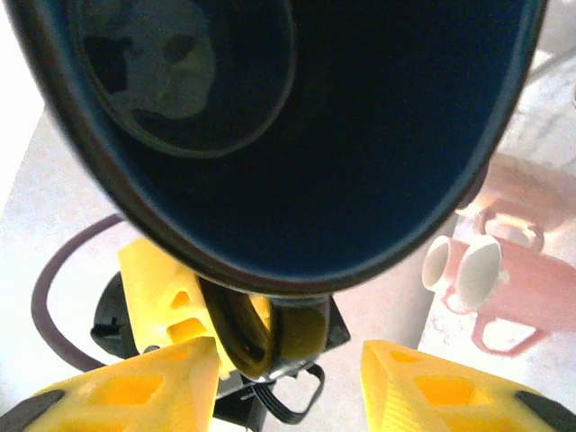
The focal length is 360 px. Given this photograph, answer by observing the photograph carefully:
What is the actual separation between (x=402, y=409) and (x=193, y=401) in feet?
0.137

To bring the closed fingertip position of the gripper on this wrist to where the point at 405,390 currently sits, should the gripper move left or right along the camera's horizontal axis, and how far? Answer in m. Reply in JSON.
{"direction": "right", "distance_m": 0.021}

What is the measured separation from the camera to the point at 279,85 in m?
0.128

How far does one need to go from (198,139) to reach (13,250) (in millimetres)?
859

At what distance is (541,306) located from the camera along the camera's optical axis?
1.118 feet

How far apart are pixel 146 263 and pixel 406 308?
29.44 inches

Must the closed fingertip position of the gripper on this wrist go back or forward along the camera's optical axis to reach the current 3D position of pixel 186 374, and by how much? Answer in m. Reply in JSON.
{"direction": "back", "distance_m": 0.023}

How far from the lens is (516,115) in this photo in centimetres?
62.9

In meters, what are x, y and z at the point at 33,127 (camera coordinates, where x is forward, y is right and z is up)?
(0.764, -0.554, 0.200)

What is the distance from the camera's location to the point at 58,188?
769mm

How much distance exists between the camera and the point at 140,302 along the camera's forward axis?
0.323 feet

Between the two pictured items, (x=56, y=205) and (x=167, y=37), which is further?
(x=56, y=205)

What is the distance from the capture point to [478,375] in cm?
7.0

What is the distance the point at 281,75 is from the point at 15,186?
2.864 ft

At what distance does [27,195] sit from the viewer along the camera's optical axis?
0.767 metres

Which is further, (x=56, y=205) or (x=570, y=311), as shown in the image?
(x=56, y=205)

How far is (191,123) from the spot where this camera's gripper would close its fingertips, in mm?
81

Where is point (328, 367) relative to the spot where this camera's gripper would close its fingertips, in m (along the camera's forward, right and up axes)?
(0.669, 0.088, -0.285)

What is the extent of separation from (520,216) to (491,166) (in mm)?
73

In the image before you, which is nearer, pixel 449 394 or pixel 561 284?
pixel 449 394

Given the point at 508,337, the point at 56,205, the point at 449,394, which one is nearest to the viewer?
the point at 449,394

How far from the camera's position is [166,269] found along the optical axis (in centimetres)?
9.4

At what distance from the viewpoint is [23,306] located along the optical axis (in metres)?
0.758

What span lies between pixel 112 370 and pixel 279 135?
87 millimetres

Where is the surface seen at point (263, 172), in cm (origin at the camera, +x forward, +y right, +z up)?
(11.5, -0.8, 1.5)

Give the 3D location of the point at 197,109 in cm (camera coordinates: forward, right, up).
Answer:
(12.1, -3.1, 3.8)

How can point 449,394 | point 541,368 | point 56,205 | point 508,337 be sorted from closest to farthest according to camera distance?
point 449,394, point 541,368, point 508,337, point 56,205
